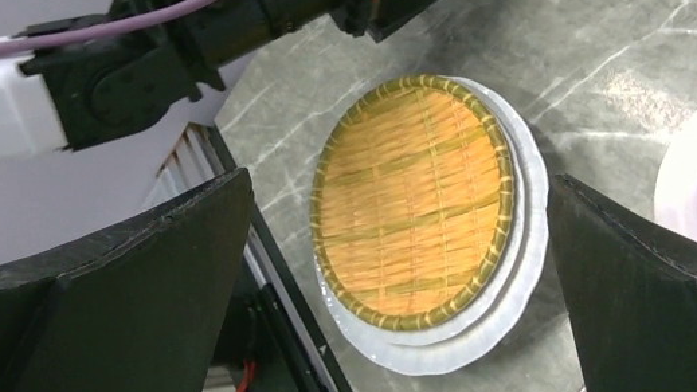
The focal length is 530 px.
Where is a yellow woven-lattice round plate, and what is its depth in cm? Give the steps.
Position in the image: (414, 177)
Edges: (412, 77), (412, 329)
Size in the image = 329 - 77 = 252 px
Physical size: about 17.5 cm
Distance from the camera = focal length * physical size / size in the image = 530 * 17.5 / 252 = 36.8 cm
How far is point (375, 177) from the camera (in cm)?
40.7
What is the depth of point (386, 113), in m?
0.408
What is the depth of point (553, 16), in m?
0.396
